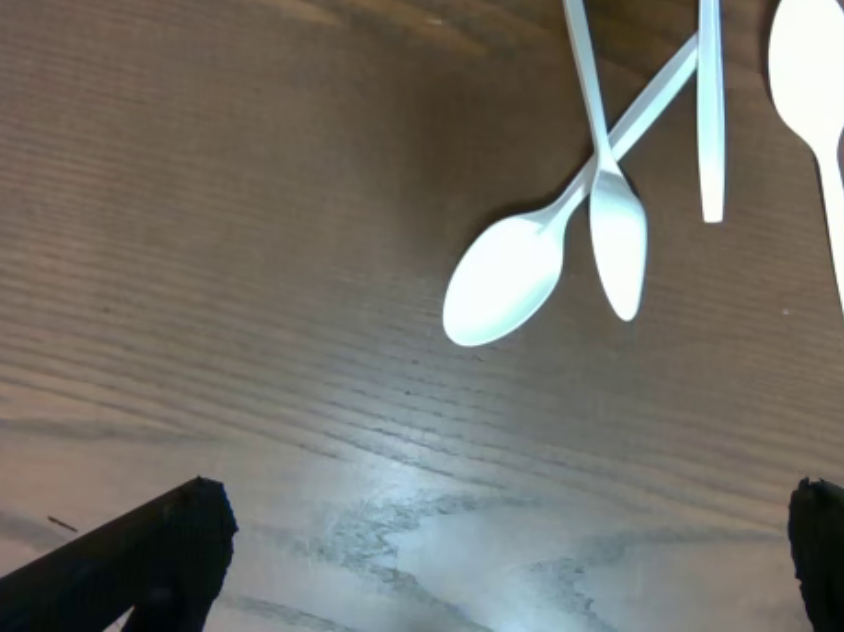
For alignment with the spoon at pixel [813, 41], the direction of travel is right.
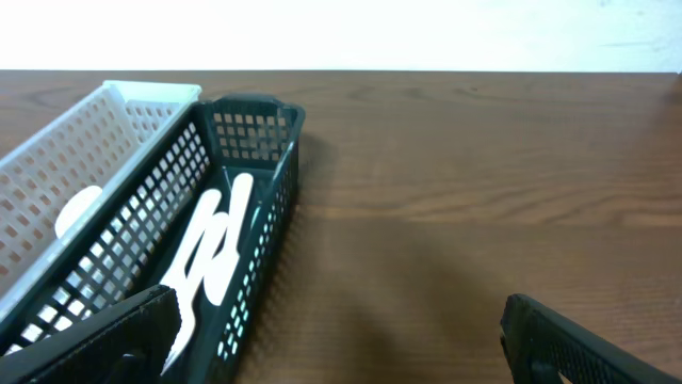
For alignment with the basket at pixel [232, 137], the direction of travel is left.
